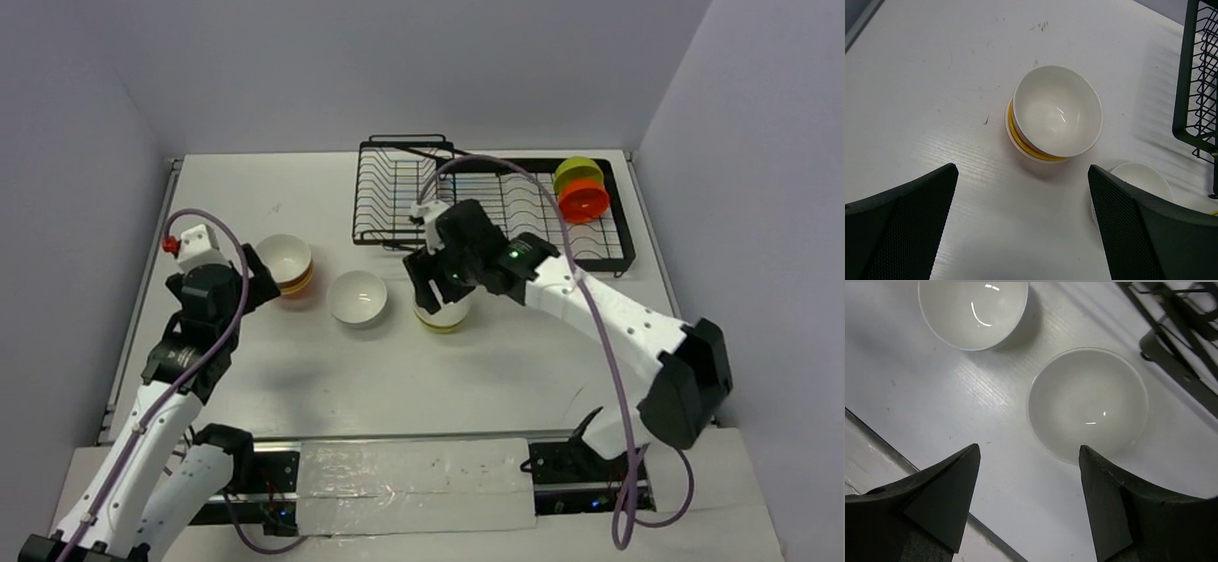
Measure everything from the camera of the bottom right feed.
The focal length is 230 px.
Measured sideways from the fingers, the position of the white bowl near x=1087, y=402 is 7.0 cm right.
The gripper's remaining advance to be level with the white bowl near x=1087, y=402 is 12.7 cm.
